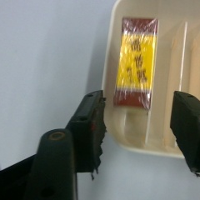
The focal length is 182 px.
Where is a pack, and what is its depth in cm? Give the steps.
Position in the image: (136, 62)
Edge pixels: (131, 106), (142, 18)
Size in the image = sqrt((142 - 131)**2 + (106 - 18)**2) = 89 px
True size ~ 5.9 cm
Distance from the camera = focal length * true size / size in the image = 182 * 5.9 / 89 = 12.1 cm
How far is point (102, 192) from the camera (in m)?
0.23
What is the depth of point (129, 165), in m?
0.23
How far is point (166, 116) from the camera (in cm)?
22.5
